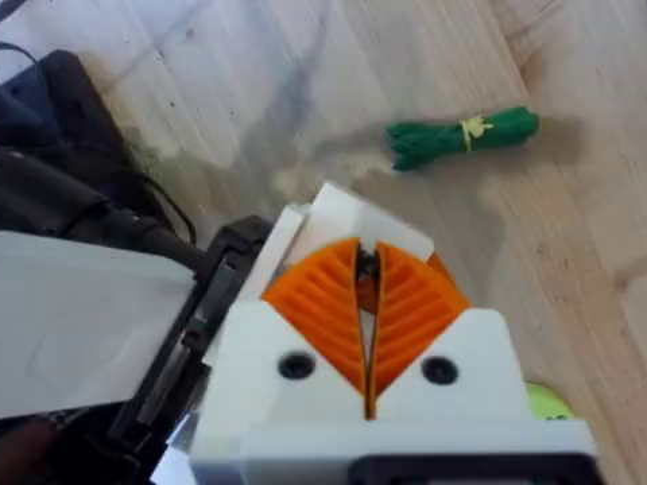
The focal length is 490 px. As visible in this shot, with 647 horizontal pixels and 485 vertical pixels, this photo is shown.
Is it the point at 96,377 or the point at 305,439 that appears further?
the point at 96,377

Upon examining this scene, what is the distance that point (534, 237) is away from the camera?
35.8 cm

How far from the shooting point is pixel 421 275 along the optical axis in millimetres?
159

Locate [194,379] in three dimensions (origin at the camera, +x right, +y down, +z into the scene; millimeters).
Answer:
(-54, 57, 211)

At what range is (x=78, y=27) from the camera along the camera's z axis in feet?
1.274

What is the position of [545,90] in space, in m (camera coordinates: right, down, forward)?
(0.156, -0.107, 0.337)

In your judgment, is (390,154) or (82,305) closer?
(82,305)

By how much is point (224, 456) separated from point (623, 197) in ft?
1.133

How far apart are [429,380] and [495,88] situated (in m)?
0.286

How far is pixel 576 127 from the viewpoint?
0.338m

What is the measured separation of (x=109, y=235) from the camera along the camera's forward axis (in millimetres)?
203

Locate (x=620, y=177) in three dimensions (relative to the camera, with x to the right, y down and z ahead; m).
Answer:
(0.212, -0.047, 0.339)

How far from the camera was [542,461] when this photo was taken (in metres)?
0.088

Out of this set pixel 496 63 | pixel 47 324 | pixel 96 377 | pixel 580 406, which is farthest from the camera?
pixel 580 406

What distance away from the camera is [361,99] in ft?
1.181

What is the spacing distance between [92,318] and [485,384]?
12.1 centimetres

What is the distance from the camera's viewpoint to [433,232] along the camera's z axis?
1.216 ft

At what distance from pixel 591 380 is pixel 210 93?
0.367 m

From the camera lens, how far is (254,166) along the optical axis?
38.5cm

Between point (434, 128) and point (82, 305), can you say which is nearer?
point (82, 305)

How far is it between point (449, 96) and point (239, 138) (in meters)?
0.161

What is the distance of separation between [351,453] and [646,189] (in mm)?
342

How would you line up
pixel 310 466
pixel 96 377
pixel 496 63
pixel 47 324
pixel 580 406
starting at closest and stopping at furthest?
pixel 310 466 < pixel 47 324 < pixel 96 377 < pixel 496 63 < pixel 580 406
